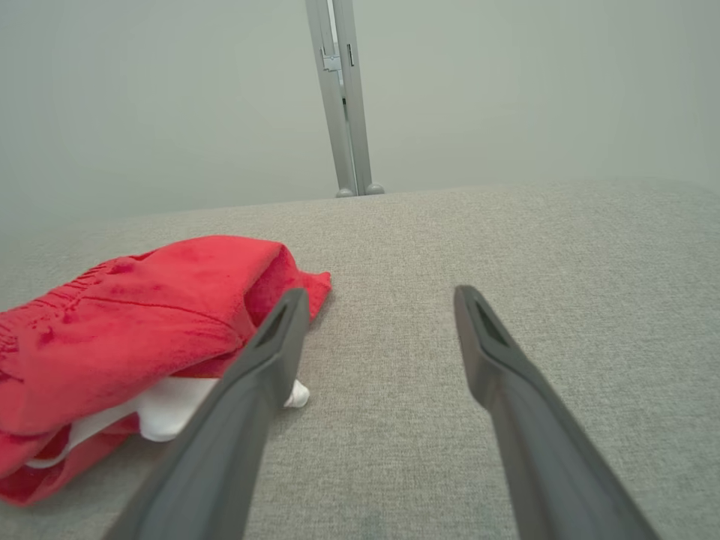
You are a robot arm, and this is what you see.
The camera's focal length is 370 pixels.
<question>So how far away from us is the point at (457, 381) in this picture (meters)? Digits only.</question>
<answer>0.200</answer>
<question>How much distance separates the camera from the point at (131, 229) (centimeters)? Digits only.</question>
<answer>42.4</answer>
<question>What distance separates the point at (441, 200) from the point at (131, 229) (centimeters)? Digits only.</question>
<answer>35.0</answer>
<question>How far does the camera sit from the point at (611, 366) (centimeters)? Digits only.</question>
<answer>19.8</answer>
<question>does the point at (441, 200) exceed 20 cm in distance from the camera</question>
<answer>Yes.</answer>
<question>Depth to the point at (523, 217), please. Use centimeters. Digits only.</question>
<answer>33.6</answer>
